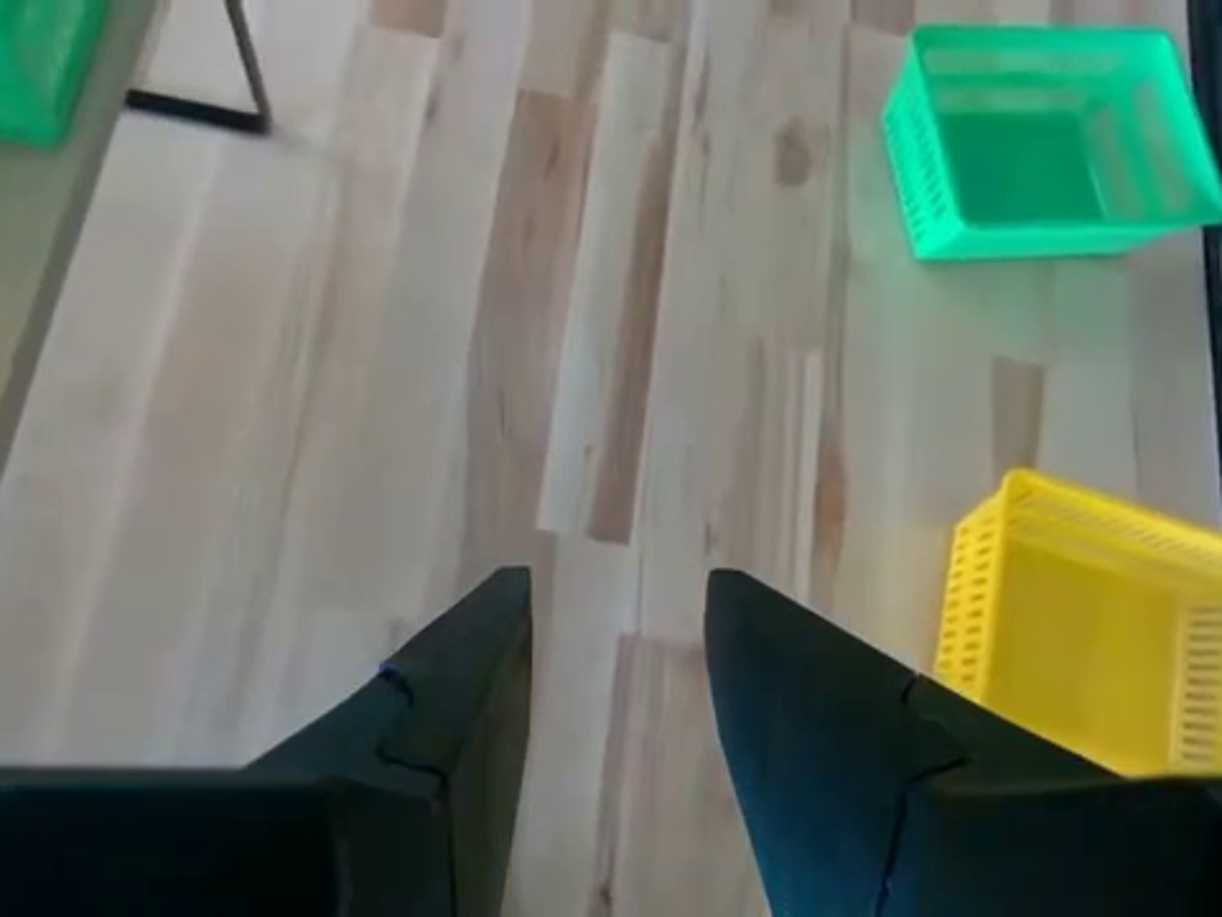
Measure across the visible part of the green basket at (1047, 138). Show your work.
Physical size ≈ 15.6 cm
Opposite edges: (887, 142), (1207, 142)
Apparent size = 1207 − 887 = 320 px
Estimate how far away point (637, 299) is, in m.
0.410
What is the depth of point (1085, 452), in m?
0.429
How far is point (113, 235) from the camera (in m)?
0.377
